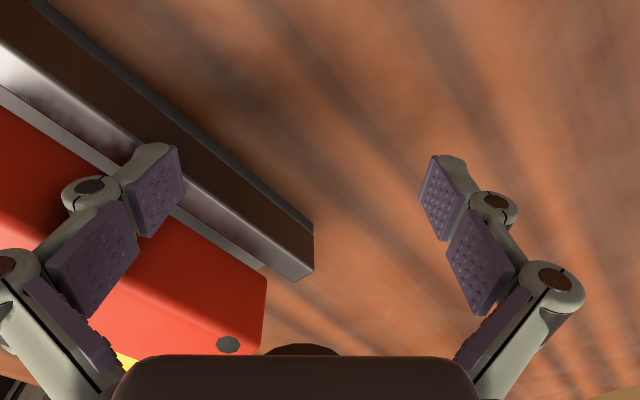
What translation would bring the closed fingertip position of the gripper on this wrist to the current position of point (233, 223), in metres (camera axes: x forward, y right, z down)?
(0.013, -0.030, 0.023)

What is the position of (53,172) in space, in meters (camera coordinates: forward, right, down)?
(0.112, -0.089, -0.009)

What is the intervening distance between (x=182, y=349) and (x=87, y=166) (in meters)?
0.080

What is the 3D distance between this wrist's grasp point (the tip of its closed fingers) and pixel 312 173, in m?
0.044

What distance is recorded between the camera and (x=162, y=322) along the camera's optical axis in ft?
0.411

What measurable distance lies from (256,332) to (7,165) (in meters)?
0.104

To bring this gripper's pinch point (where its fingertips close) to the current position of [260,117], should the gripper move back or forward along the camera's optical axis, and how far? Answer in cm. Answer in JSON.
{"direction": "forward", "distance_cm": 2.3}

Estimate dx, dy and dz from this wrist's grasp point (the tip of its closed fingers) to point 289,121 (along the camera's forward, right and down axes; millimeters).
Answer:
(24, -6, -26)

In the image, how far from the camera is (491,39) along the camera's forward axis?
144 mm

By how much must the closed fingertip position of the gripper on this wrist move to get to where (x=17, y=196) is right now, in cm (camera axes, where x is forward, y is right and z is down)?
(-3.9, -8.0, 1.1)

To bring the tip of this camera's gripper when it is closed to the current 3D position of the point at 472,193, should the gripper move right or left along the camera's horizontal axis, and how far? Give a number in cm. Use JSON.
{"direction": "right", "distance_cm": 6.2}

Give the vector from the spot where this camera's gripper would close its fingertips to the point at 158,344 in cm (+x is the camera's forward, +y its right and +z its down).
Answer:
(-0.5, -5.5, 7.0)

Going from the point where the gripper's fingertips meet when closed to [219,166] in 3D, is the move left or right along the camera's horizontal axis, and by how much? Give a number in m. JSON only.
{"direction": "left", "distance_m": 0.038}

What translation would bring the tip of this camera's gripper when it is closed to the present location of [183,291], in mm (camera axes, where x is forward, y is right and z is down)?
(-12, -42, 47)

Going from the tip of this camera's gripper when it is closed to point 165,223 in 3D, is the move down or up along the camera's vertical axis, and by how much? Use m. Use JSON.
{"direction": "down", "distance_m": 0.022}

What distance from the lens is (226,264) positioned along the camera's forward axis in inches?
5.99

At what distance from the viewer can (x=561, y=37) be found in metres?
0.144

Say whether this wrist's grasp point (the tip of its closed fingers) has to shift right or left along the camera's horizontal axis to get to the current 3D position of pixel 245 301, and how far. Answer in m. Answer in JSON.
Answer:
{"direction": "left", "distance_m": 0.024}

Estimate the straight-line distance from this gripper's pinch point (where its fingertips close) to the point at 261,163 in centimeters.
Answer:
4.5

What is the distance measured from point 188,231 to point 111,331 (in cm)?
4.6
